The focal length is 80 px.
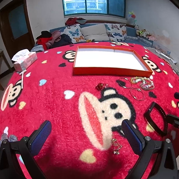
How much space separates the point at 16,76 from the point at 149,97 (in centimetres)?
57.0

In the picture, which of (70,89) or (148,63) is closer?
(70,89)

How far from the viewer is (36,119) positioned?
17.2 cm

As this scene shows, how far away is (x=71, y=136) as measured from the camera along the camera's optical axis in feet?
0.50

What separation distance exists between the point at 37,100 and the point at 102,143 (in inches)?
8.13

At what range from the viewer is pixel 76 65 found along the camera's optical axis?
1.004 ft

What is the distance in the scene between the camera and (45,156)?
0.12 m

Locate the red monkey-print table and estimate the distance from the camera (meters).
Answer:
(61, 104), 0.202 meters

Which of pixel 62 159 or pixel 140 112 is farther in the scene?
pixel 140 112

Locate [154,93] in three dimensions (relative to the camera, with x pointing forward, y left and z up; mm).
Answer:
(225, -222, -9)

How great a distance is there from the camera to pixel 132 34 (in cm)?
177.6

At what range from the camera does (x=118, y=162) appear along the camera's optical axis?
0.365 ft

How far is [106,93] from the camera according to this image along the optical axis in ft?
0.73

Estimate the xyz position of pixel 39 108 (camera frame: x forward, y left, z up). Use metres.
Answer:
(0.194, 0.133, -0.048)

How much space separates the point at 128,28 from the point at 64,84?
2.45 meters

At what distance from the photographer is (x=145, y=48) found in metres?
0.52

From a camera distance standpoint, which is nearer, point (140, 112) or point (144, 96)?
point (140, 112)

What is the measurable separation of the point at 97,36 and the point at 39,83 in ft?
5.75
